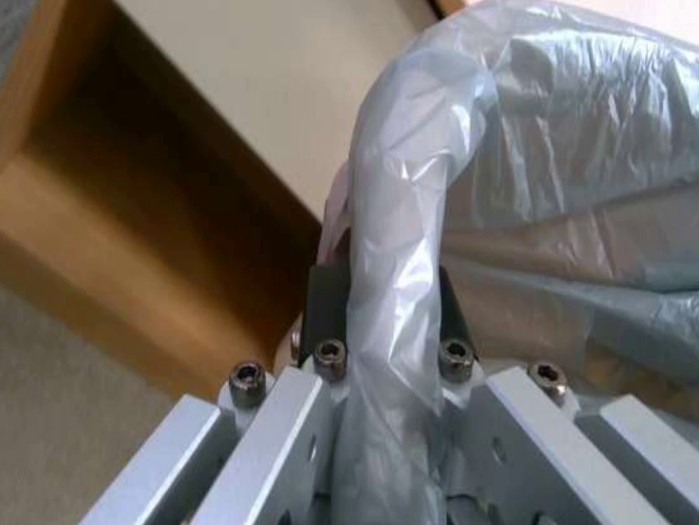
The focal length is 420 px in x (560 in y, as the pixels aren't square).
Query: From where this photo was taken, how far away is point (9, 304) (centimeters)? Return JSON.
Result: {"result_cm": 38.8}
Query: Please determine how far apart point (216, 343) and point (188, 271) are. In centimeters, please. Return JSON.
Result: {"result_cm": 7.6}
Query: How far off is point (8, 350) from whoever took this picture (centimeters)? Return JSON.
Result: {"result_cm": 37.5}
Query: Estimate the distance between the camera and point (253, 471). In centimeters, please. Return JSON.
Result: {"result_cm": 7.0}
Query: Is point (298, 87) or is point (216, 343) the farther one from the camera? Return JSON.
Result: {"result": "point (216, 343)"}
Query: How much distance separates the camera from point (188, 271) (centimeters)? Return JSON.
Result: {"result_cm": 50.1}
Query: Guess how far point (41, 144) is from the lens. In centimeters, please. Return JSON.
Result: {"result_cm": 40.8}
